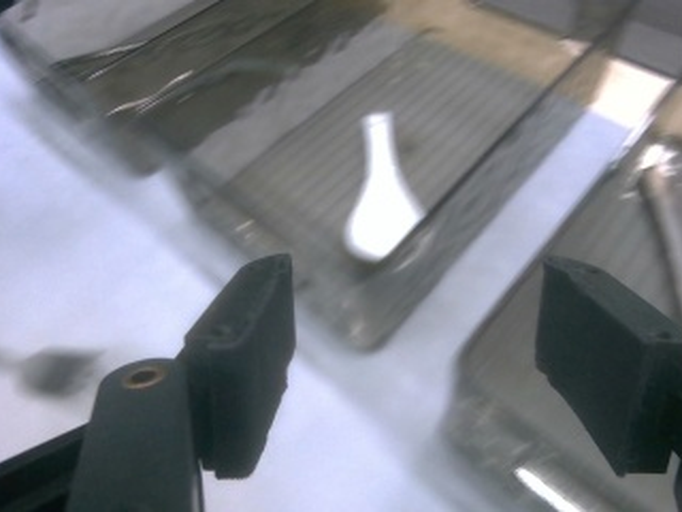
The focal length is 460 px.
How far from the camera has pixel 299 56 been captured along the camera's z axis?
1.168 ft

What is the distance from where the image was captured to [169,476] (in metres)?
0.05

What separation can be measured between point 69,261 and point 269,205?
4.77 inches

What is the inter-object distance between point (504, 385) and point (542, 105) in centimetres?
13.7

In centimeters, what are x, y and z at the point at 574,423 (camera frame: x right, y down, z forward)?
(10.7, 7.7, 20.5)

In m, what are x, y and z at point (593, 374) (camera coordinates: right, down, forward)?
(0.045, 0.021, 0.079)

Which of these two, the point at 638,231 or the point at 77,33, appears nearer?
the point at 638,231

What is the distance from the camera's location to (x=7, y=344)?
25.8cm

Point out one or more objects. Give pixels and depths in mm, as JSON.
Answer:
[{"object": "white spoon", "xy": [380, 201], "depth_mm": 268}]

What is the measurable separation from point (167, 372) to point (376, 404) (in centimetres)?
16.6

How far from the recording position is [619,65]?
0.34 metres

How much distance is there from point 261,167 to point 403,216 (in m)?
0.11

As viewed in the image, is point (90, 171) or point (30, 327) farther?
point (90, 171)

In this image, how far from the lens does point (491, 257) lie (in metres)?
0.26

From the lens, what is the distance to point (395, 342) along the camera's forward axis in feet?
0.77

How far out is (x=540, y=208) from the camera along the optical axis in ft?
0.90

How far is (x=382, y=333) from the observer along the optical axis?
8.88 inches

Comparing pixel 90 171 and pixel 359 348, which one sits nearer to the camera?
pixel 359 348
